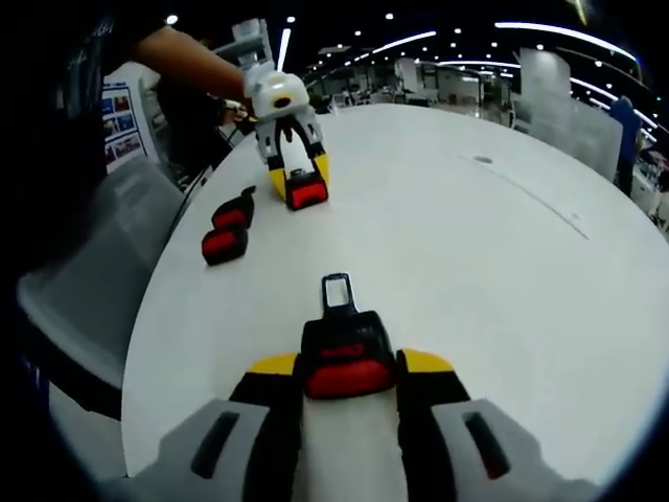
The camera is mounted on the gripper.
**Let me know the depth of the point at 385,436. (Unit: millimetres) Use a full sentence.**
In this image, the depth of the point at 385,436 is roughly 88 millimeters.

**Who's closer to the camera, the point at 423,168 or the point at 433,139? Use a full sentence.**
Of the point at 433,139 and the point at 423,168, the one nearer the lens is the point at 423,168.

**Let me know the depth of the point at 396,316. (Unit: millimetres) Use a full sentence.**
The point at 396,316 sits 145 millimeters from the camera.

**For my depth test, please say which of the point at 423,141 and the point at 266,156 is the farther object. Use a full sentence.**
Between the point at 266,156 and the point at 423,141, the one that lies farther from the camera is the point at 423,141.

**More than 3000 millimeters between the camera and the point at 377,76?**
Yes

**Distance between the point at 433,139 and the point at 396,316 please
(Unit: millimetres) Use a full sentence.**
Measured point to point, the point at 433,139 and the point at 396,316 are 502 millimeters apart.

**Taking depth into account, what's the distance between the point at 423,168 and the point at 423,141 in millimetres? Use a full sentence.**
In the real scene, the point at 423,168 and the point at 423,141 are separated by 194 millimeters, point to point.

